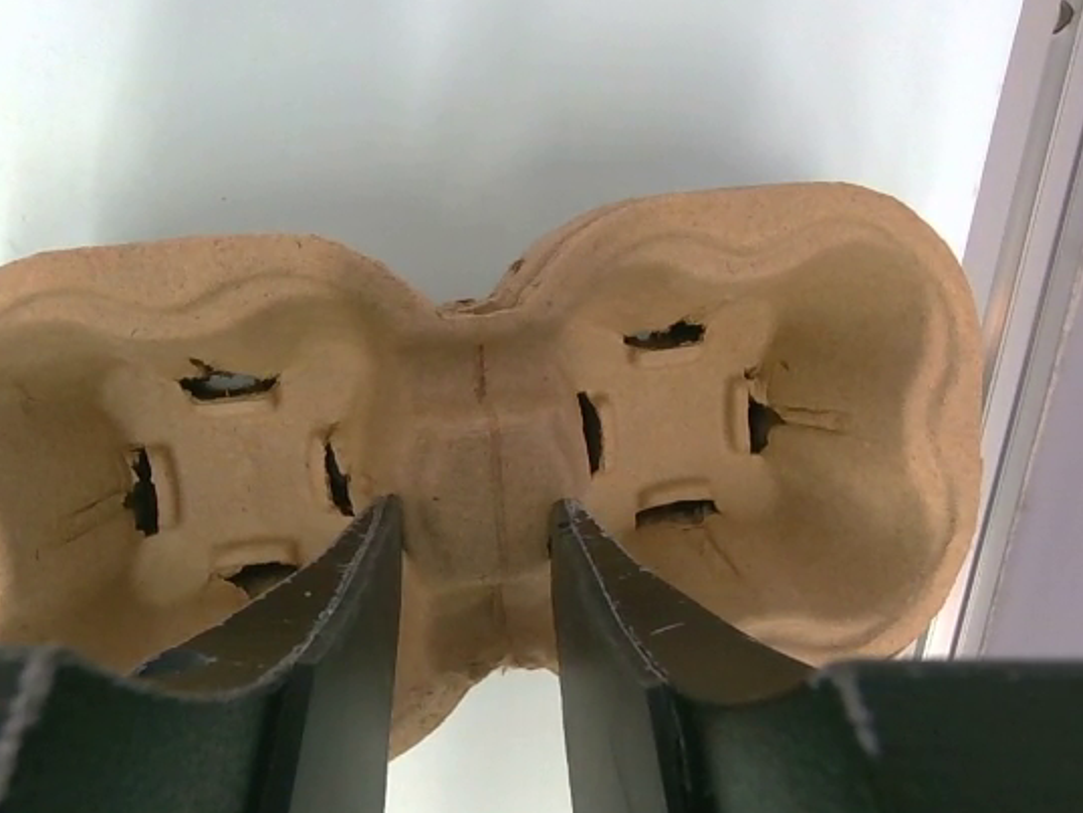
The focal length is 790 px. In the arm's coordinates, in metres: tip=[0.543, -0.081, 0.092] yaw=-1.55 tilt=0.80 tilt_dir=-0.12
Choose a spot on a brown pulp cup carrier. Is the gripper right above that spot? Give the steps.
Brown pulp cup carrier: at (132, 430)
Spot straight below the gripper: (476, 514)
Offset right in the picture ≈ -0.071 m
Offset up in the picture ≈ 0.014 m
Picture right, in the arm's axes = (cos(yaw), sin(yaw)) = (cos(-1.55), sin(-1.55)) = (0.021, -1.000)
Picture up, in the arm's axes = (-sin(yaw), cos(yaw)) = (1.000, 0.021)
Move = offset right × picture right + offset up × picture up = -0.071 × (0.021, -1.000) + 0.014 × (1.000, 0.021) = (0.013, 0.071) m
New position = tip + move = (0.543, -0.081) + (0.013, 0.071) = (0.556, -0.010) m
Length of the move = √(0.013² + 0.071²) = 0.072 m
Lined up (within 0.02 m)? 0.072 ≥ 0.02, so no
